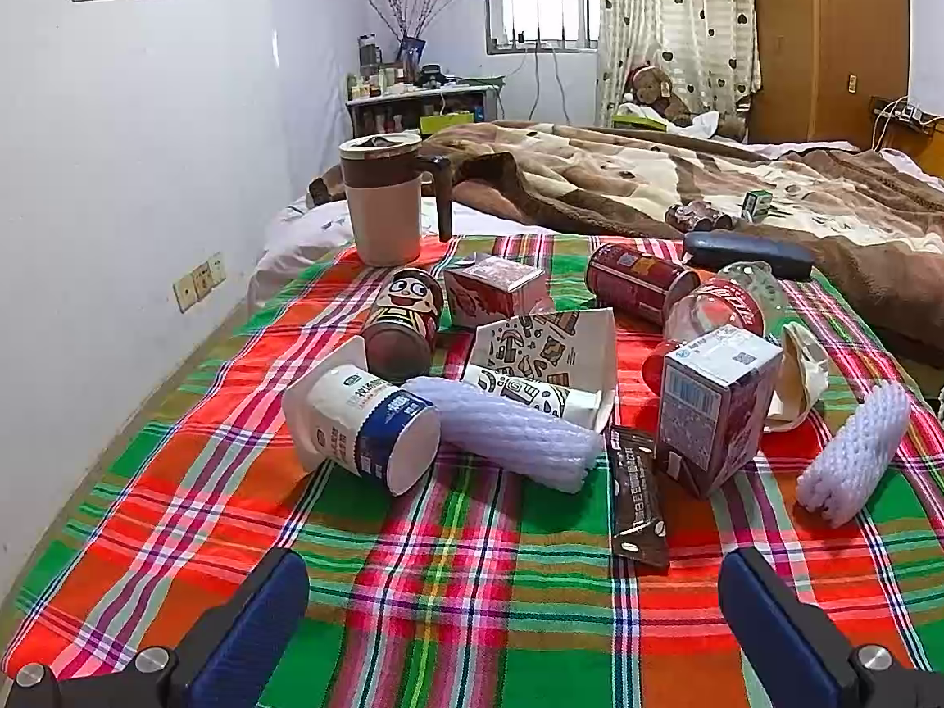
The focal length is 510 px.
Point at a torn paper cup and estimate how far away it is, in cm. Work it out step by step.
Position in the image: (560, 359)
Endpoints: (477, 328), (615, 374)
Size in pixels = √((615 − 477)² + (374 − 328)²) = 145 px
Real size ≈ 8.6 cm
Depth = focal length × real size / size in pixels = 510 × 8.6 / 145 = 30.2 cm
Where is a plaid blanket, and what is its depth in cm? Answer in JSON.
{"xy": [501, 706], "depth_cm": 15.8}
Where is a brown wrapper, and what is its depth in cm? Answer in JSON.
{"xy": [637, 514], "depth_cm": 22.6}
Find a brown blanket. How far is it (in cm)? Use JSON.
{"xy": [941, 296], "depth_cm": 63.7}
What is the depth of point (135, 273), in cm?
101.4
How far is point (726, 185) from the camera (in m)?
1.130
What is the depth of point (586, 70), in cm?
229.6
